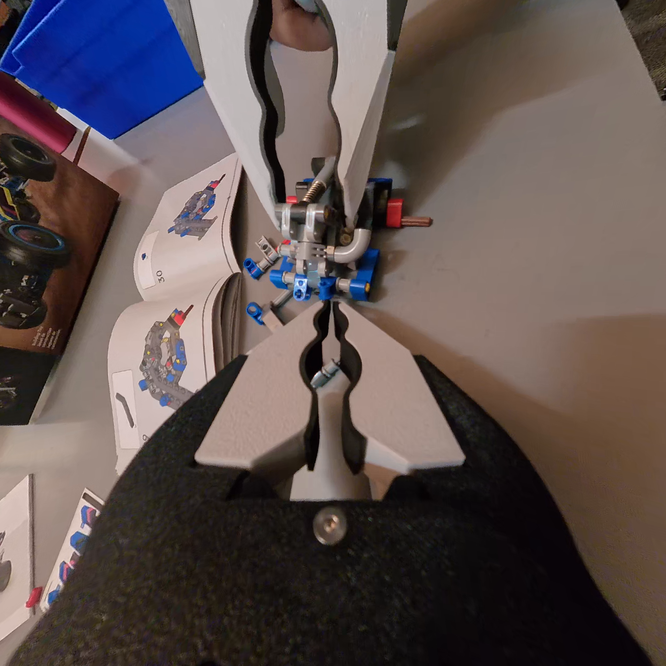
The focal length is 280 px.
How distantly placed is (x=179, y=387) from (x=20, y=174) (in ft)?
0.85

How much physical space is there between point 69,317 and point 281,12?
1.030 ft

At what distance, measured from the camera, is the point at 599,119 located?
5.33 inches

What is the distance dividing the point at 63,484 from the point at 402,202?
325 mm

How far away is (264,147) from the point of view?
0.395 feet

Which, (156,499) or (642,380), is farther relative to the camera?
(642,380)

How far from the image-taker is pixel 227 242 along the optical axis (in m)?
0.20

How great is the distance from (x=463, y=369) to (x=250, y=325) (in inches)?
5.25

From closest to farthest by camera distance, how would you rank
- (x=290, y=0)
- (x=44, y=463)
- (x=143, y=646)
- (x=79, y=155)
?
(x=143, y=646)
(x=290, y=0)
(x=44, y=463)
(x=79, y=155)

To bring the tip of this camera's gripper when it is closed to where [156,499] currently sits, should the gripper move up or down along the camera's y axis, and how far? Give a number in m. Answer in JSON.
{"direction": "down", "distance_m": 0.048}

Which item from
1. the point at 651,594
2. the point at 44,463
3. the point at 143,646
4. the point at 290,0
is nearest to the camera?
the point at 143,646

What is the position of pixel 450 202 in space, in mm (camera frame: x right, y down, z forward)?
(66, -73, 156)

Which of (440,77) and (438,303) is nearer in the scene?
(438,303)

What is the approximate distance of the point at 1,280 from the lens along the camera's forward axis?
239mm

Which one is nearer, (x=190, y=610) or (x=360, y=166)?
(x=190, y=610)

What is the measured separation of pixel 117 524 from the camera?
2.09 inches

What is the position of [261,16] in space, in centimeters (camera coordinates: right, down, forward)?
(-2.7, -11.8, 10.4)

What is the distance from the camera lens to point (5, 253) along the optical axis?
9.48 inches

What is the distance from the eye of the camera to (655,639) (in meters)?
0.09

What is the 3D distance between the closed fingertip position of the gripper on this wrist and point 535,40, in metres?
0.19

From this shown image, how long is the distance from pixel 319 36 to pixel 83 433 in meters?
0.32

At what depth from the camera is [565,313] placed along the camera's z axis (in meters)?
0.12

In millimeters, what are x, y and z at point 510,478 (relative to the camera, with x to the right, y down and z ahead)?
(39, 32, 61)

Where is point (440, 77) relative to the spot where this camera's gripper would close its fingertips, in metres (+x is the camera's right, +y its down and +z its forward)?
(0.070, -0.152, 0.030)

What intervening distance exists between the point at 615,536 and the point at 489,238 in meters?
0.13

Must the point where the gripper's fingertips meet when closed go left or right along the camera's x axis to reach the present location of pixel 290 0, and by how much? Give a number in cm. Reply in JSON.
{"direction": "left", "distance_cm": 2.1}

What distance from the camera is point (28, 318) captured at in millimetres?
255
